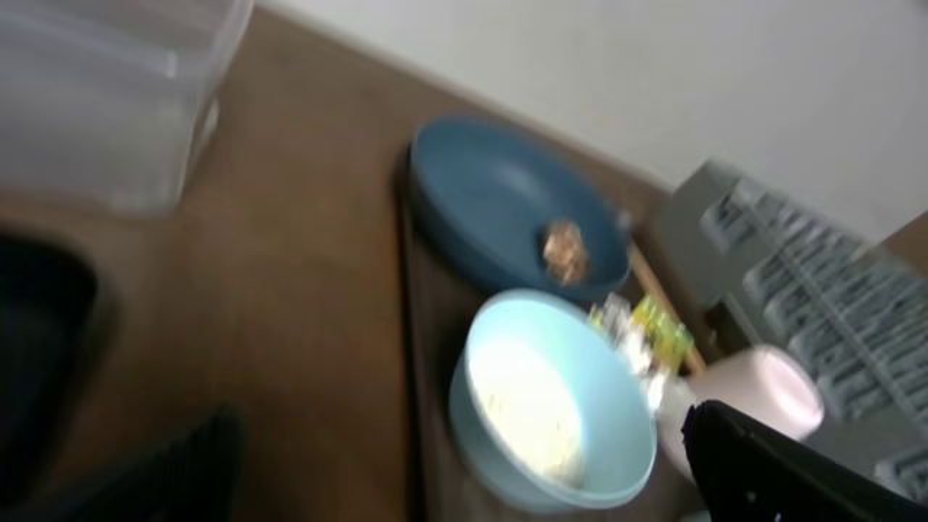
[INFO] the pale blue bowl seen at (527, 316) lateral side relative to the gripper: Right
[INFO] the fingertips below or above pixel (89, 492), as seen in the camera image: Above
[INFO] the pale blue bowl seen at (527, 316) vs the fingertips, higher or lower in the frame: Higher
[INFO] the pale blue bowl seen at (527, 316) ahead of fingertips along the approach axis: 7 inches
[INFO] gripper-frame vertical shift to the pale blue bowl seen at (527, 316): 3 inches down
